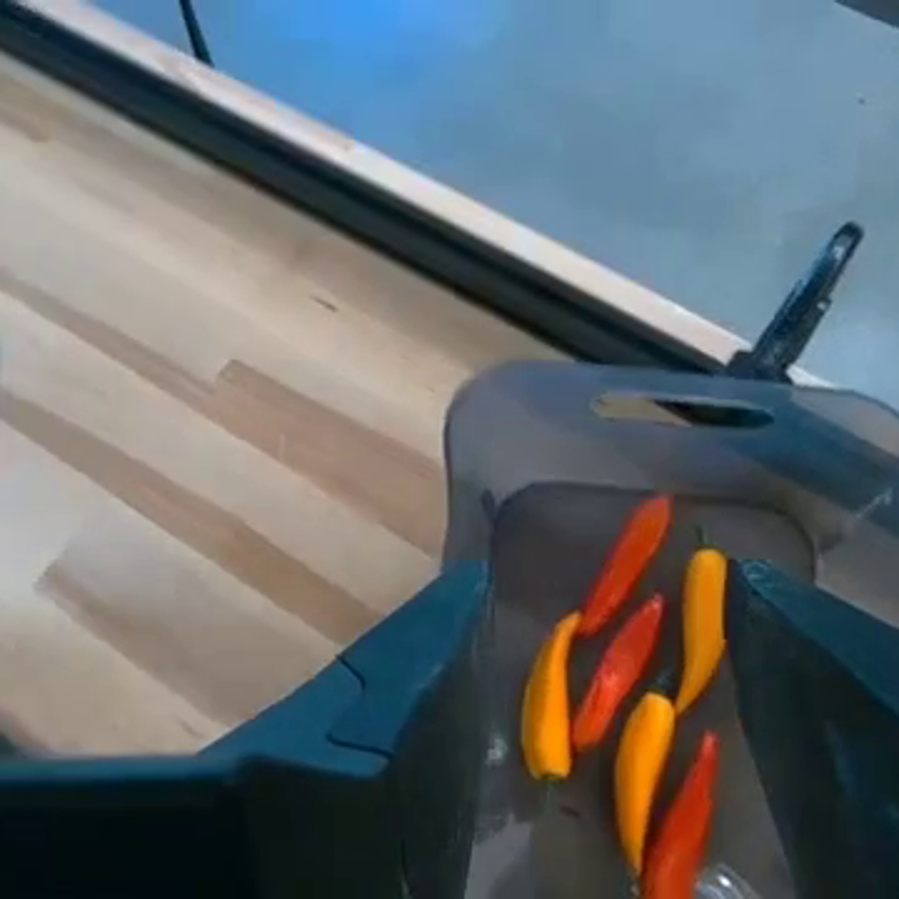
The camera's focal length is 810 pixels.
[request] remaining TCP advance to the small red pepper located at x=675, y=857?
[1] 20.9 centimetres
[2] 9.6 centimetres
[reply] 2
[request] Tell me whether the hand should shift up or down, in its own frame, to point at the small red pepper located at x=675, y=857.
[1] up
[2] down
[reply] 2
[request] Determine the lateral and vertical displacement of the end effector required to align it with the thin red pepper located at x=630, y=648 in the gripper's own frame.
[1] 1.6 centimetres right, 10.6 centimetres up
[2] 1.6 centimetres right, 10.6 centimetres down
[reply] 2
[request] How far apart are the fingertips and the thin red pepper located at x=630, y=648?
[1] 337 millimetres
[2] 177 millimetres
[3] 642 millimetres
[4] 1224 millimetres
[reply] 2
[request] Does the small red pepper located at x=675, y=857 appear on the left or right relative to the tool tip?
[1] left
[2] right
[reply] 2
